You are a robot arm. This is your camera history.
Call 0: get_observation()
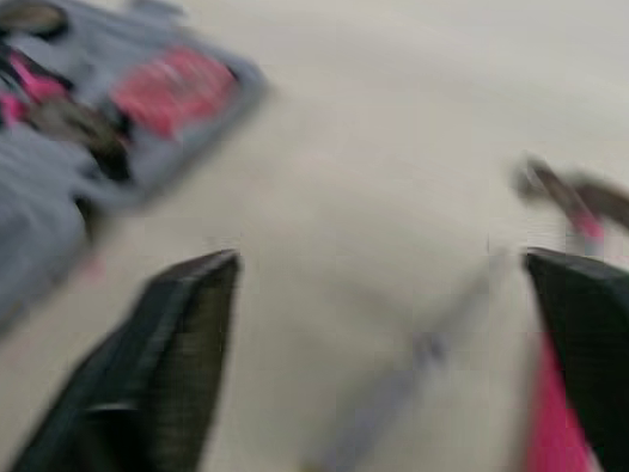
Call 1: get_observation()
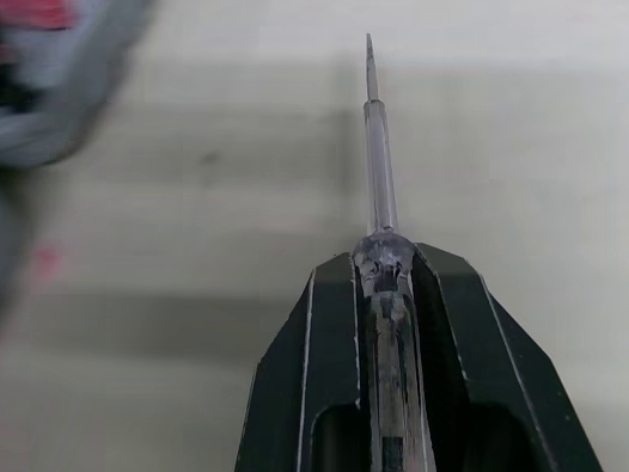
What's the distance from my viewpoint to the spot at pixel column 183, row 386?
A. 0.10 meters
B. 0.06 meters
A

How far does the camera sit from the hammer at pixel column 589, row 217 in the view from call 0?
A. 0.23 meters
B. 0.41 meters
A

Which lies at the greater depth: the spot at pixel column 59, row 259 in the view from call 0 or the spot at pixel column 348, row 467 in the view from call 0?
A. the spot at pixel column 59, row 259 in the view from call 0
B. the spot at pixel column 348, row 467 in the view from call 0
A

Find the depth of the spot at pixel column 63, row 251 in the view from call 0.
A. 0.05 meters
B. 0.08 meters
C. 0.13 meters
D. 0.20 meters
D

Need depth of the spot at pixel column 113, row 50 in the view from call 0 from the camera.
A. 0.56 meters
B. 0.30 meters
B

